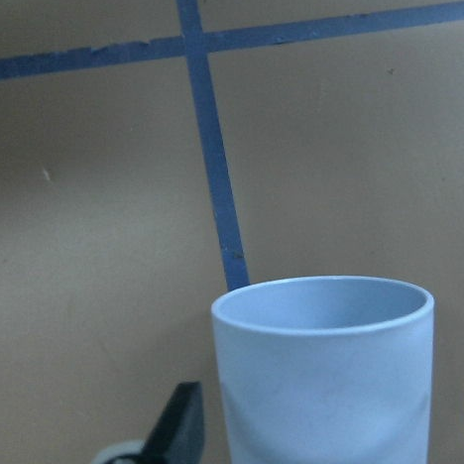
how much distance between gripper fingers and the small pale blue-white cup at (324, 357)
roughly 1.2 in

